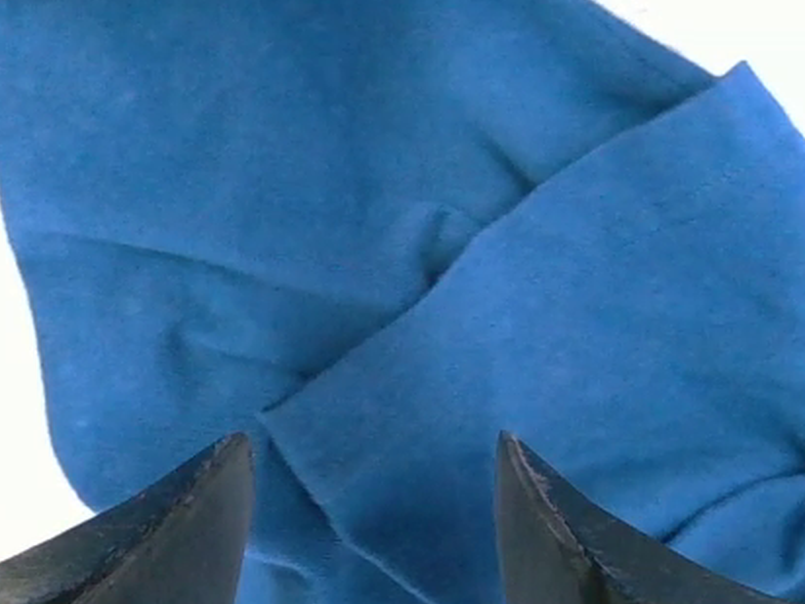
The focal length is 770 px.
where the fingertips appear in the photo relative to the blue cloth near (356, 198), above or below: below
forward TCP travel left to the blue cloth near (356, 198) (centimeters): 5
